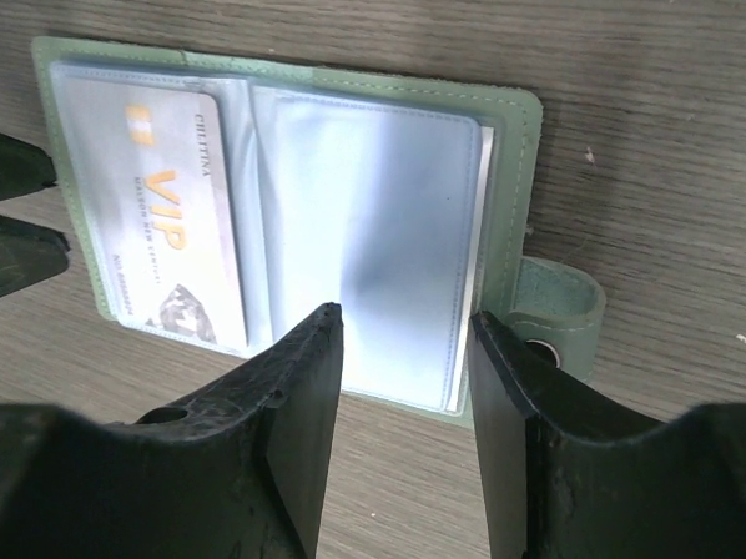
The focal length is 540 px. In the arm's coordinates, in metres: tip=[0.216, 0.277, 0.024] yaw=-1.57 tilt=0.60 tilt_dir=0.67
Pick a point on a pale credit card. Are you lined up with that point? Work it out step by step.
Pale credit card: pixel (141, 131)
Where the gripper would land if lowered vertically: (410, 314)
Gap right in the image ≈ -0.081 m
Gap up in the image ≈ 0.047 m
Image right, in the arm's axes = (cos(yaw), sin(yaw)) = (cos(-1.57), sin(-1.57)) = (0.001, -1.000)
Image up, in the arm's axes = (-sin(yaw), cos(yaw)) = (1.000, 0.001)
Move = gap right × image right + gap up × image up = -0.081 × (0.001, -1.000) + 0.047 × (1.000, 0.001) = (0.047, 0.081) m
Goal = tip + move = (0.216, 0.277) + (0.047, 0.081) = (0.263, 0.358) m
Length of the move = √(0.047² + 0.081²) = 0.094 m
Lined up (within 0.02 m)? 0.094 ≥ 0.02, so no
